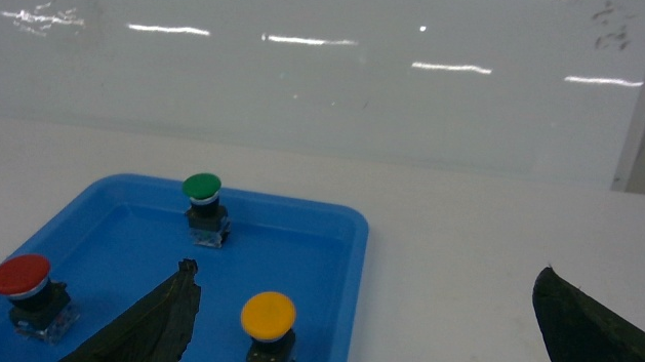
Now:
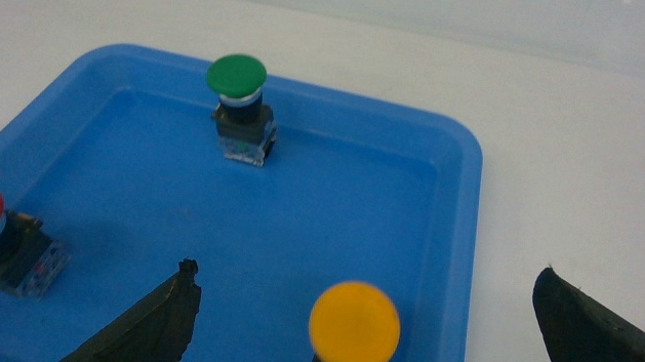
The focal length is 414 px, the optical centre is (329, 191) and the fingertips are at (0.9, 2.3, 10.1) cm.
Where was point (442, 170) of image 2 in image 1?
[345, 242]
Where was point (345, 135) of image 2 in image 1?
[279, 225]
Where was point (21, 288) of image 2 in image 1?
[46, 332]
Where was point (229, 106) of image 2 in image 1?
[196, 204]
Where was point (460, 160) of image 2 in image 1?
[354, 233]
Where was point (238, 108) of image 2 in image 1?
[202, 205]
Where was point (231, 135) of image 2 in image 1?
[198, 227]
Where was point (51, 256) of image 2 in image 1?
[67, 312]
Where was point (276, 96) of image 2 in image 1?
[231, 202]
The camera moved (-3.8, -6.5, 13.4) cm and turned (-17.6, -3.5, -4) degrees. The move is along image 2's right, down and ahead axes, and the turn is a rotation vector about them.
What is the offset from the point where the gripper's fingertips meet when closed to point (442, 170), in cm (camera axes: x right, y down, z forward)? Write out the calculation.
In image 1: (345, 242)
Lens distortion: small
With the camera's turn undone = (345, 242) rotated by (17.6, 3.5, 4) degrees = (372, 116)
Shift in x = 372 - 442 = -70 px
Pixels from centre = 372 - 329 = 43 px
Depth = (focal length * move right - pixels from centre * move ahead) / shift = (414 * (-3.8) - 43 * 13.4) / (-70) = (-1573.2 - 576.2) / (-70) = -2149.4 / (-70) = 30.7 cm
Right of the camera = (x - centre x) * depth / focal length = (442 - 329) * 30.7 / 414 = 8.4 cm
Down from the camera = (y - centre y) * depth / focal length = (170 - 191) * 30.7 / 414 = -1.6 cm
From the fingertips = (right, down, depth) - fingertips = (8.4, -1.6, 30.7) - (0.9, 2.3, 10.1) = (7.5, -3.9, 20.6) cm
Would the fingertips close on that exact spot? no
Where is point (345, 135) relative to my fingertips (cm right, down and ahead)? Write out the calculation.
In image 1: (279, 225)
Lens distortion: small
With the camera's turn undone = (279, 225) rotated by (17.6, 3.5, 4) degrees = (306, 94)
Shift in y = 94 - 135 = -41 px
Pixels from centre = 94 - 191 = -97 px
Depth = (focal length * move down - pixels from centre * move ahead) / shift = (414 * (-6.5) - (-97) * 13.4) / (-41) = (-2691 - (-1299.8)) / (-41) = -1391.2 / (-41) = 33.9 cm
Right of the camera = (x - centre x) * depth / focal length = (345 - 329) * 33.9 / 414 = 1.3 cm
Down from the camera = (y - centre y) * depth / focal length = (135 - 191) * 33.9 / 414 = -4.6 cm
From the fingertips = (right, down, depth) - fingertips = (1.3, -4.6, 33.9) - (0.9, 2.3, 10.1) = (0.4, -6.9, 23.8) cm
Would the fingertips close on that exact spot? no
